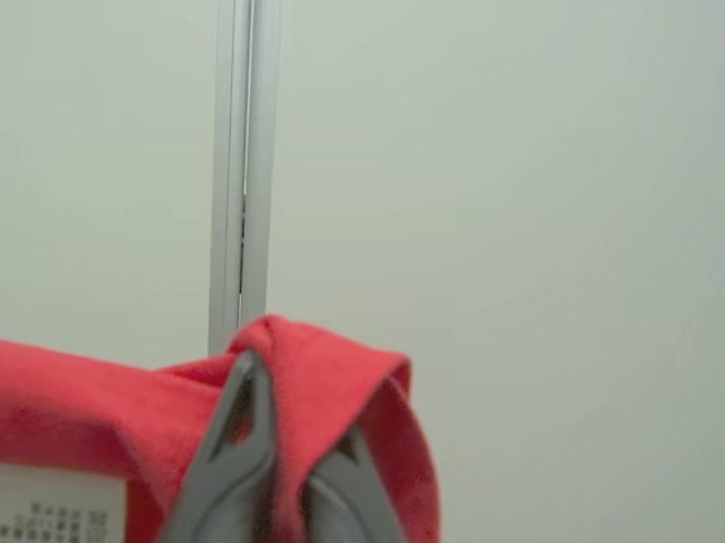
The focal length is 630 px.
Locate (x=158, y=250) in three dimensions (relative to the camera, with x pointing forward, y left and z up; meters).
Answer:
(0.751, 0.253, 0.027)

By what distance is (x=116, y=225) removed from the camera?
751 millimetres

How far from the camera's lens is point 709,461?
740mm

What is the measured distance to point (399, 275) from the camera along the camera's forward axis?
741mm

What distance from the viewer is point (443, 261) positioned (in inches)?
29.13

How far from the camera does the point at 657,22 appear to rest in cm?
74.1

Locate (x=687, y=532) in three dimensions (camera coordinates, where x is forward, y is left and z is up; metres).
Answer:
(0.743, -0.381, -0.307)

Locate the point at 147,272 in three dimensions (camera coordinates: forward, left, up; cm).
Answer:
(74.9, 26.7, 0.1)

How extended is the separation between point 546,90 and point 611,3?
11.5 cm

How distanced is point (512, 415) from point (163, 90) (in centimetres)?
57.4

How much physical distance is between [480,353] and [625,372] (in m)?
0.165

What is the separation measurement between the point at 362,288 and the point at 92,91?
0.413m

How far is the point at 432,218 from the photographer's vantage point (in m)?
0.744

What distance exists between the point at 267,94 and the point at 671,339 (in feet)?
1.793

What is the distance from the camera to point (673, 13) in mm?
741

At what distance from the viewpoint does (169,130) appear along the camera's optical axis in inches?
29.78

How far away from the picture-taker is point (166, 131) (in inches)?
29.78

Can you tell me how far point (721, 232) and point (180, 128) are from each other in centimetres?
63.2
